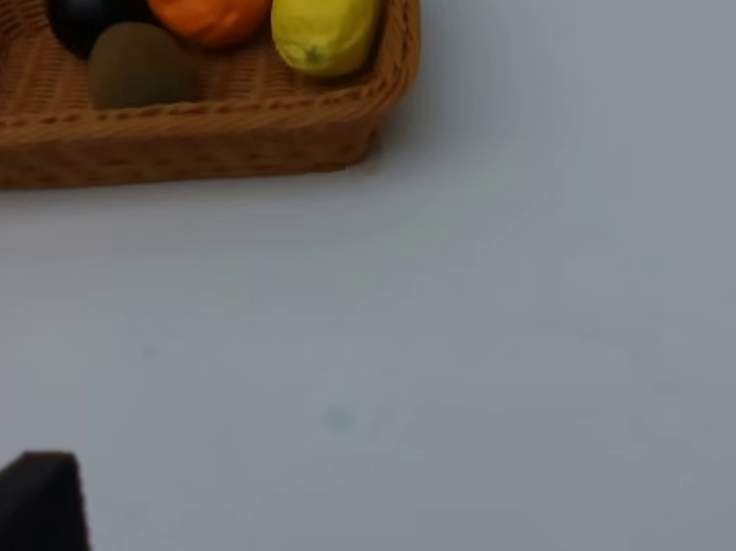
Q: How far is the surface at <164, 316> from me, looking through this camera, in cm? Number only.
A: 50.7
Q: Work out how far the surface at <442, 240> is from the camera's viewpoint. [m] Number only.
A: 0.515
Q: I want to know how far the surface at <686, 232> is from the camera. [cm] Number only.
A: 49.7
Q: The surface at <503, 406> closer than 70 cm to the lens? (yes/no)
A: yes
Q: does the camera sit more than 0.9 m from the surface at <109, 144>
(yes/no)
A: no
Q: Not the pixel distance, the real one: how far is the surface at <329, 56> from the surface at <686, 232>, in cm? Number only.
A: 21.3
